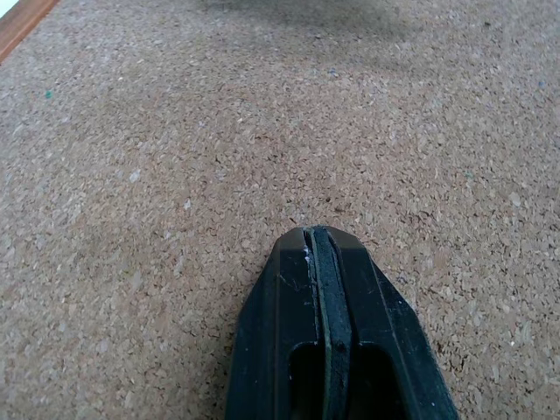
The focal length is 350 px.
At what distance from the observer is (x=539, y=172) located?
0.11 meters

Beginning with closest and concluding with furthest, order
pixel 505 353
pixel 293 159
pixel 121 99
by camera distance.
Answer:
pixel 505 353, pixel 293 159, pixel 121 99

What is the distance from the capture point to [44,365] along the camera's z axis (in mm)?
93

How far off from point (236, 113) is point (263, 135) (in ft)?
0.05

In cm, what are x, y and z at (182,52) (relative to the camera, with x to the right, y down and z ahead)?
(-4.3, -7.1, 15.1)

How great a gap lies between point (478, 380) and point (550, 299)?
0.101 ft

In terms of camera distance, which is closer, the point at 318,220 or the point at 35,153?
the point at 318,220

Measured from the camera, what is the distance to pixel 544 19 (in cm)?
14.3

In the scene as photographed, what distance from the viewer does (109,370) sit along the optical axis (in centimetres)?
9.1

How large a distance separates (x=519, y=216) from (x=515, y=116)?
0.136 ft

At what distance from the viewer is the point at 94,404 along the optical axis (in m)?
0.09

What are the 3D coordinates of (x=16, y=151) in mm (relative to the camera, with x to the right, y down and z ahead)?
(-101, -23, 131)

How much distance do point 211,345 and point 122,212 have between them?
0.178 feet

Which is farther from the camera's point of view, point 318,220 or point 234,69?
point 234,69

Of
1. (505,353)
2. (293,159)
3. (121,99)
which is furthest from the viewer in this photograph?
(121,99)

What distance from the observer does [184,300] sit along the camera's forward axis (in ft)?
0.33

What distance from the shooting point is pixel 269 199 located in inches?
4.44

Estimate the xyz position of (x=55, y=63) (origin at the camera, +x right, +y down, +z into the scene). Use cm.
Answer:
(-10.2, -6.8, 15.5)

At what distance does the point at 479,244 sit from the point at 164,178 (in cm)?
10.3

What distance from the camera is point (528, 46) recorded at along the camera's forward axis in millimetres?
137

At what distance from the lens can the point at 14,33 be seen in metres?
0.16

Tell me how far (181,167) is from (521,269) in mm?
110
